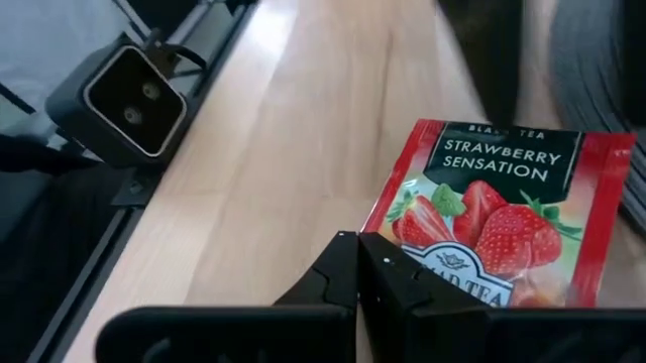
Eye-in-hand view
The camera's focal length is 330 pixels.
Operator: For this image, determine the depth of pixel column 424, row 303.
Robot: 6.1 cm
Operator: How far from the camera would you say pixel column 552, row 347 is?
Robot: 3.7 cm
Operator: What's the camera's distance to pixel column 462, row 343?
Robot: 4.2 cm
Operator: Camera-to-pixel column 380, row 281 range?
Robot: 7.7 cm
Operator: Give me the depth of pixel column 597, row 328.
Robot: 3.6 cm
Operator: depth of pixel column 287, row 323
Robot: 3.6 cm
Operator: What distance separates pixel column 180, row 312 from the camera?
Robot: 3.6 cm
